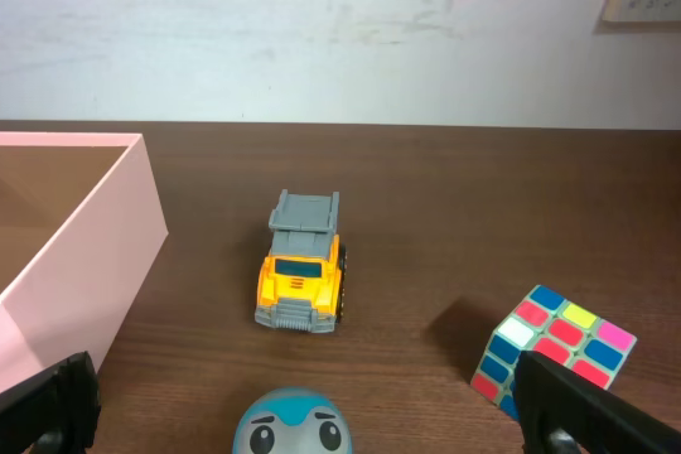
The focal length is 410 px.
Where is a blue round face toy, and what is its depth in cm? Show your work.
Position in the image: (293, 425)
Opposite edges: (240, 420), (344, 420)
Size in the image = 344 - 240 = 104 px
Real size ≈ 5.1 cm
Distance = focal length * real size / size in the image = 410 * 5.1 / 104 = 20.1 cm
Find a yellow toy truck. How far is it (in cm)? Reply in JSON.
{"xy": [302, 271], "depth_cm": 27.6}
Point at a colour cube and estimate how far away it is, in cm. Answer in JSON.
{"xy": [558, 347], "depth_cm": 22.0}
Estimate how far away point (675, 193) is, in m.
0.45
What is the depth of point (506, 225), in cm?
40.5
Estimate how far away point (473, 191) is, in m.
0.46
